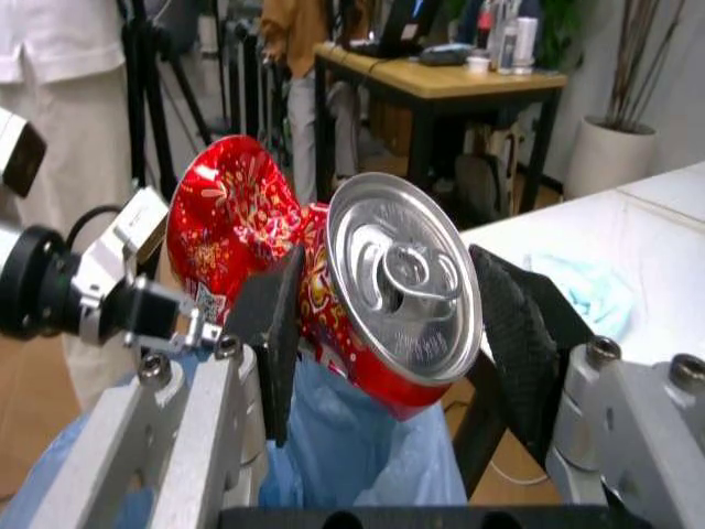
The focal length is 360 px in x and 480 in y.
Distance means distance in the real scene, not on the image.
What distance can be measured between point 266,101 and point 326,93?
891 mm

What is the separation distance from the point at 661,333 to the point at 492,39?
1575mm

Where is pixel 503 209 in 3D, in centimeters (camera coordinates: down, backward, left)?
(-23.0, -197.3, -85.3)

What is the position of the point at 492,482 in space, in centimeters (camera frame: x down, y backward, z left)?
(49.3, -107.2, -43.2)

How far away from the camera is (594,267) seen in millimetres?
371

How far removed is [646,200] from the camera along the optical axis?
20.41 inches

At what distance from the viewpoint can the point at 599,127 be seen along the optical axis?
2116mm

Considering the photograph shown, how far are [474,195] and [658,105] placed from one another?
46.23 inches

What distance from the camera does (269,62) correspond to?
2.196 meters

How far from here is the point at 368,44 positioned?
1733 mm

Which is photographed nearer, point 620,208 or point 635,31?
point 620,208

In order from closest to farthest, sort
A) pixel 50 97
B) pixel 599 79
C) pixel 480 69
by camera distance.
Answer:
pixel 50 97
pixel 480 69
pixel 599 79

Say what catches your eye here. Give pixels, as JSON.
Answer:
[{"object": "red can", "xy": [364, 287]}]

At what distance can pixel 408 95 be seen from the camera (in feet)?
4.269

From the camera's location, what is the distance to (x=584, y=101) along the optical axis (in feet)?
8.021

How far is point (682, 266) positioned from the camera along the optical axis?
390 mm

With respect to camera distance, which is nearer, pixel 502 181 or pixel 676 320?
pixel 676 320

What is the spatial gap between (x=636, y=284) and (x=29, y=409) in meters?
1.583
